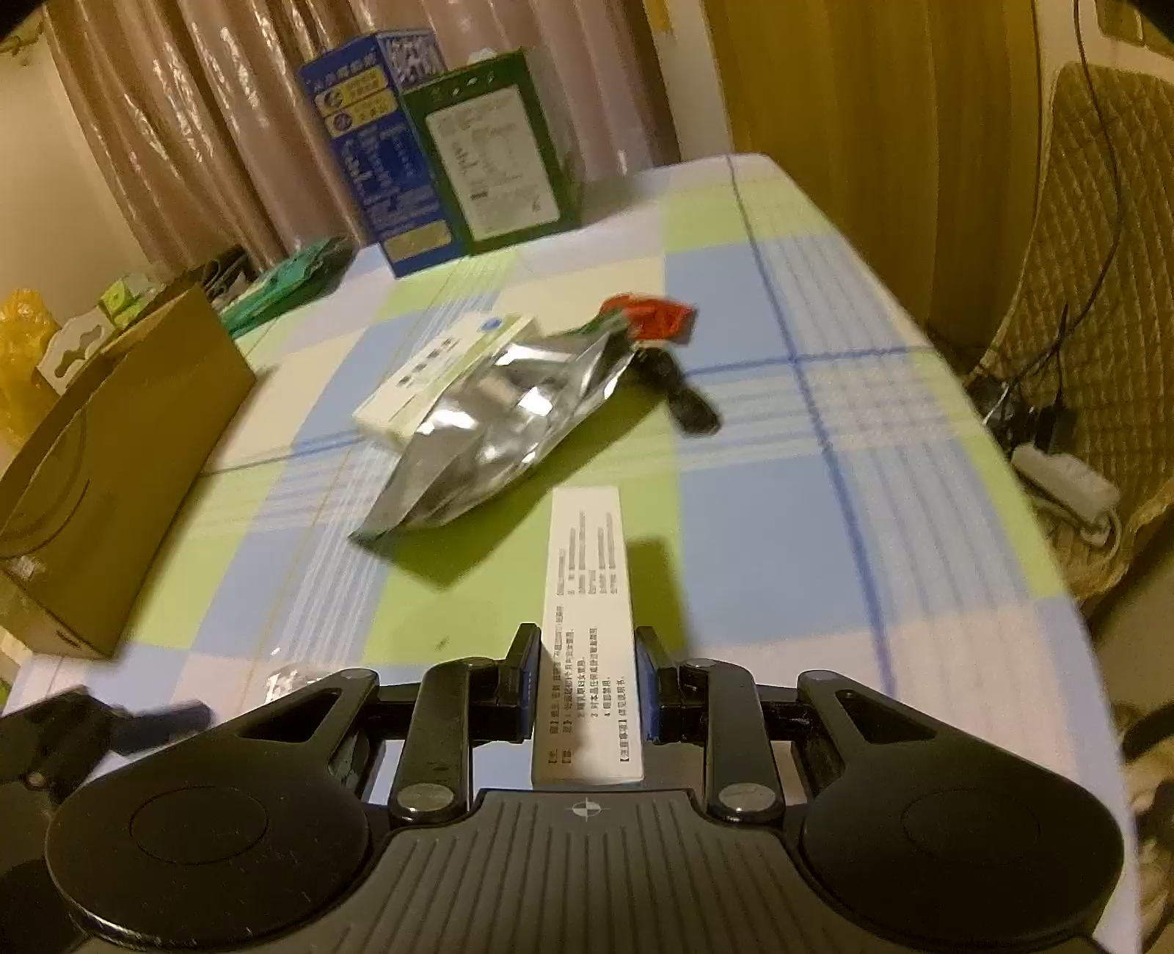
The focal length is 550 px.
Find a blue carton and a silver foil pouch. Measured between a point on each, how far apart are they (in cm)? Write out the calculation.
Blue carton: at (356, 84), depth ≈ 37.4 cm
Silver foil pouch: at (503, 415), depth ≈ 27.2 cm
Difference across the image ≈ 40.4 cm
Depth difference = 37.4 − 27.2 = 10.2 cm
Total distance = √(difference across the image² + depth difference²) = √(40.4² + 10.2²) = 41.7 cm
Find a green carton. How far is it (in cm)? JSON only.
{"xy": [495, 130], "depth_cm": 42.0}
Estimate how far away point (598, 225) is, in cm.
49.6
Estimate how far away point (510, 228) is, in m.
0.50
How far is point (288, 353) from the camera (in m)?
0.52
